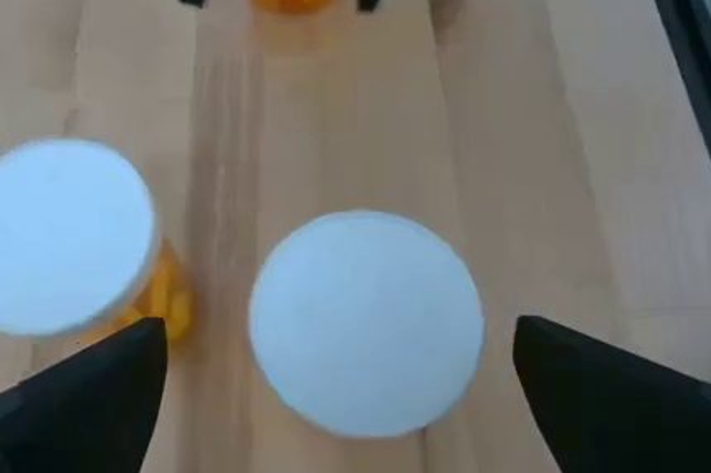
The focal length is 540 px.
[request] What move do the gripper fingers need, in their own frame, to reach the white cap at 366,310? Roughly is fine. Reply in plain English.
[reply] 0 cm to the right, 1 cm up and 1 cm back, relative to the hand.
